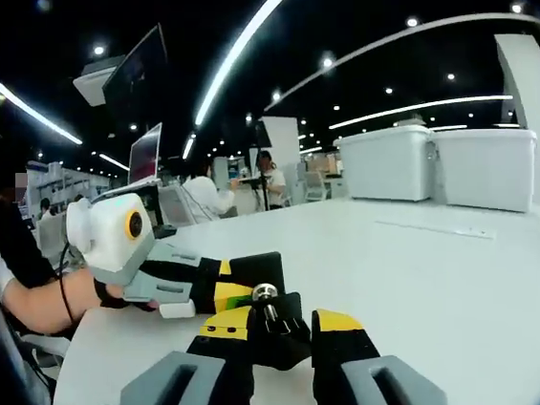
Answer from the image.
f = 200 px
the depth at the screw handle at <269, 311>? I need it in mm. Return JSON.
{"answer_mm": 124}
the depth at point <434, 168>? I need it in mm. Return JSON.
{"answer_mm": 579}
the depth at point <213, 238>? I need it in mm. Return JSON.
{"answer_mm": 472}
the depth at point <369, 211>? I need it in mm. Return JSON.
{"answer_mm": 549}
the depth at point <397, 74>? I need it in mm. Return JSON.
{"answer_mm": 2814}
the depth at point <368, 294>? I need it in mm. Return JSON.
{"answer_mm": 170}
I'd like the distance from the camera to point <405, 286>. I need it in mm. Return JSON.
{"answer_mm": 164}
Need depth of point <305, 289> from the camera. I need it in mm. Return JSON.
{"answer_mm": 203}
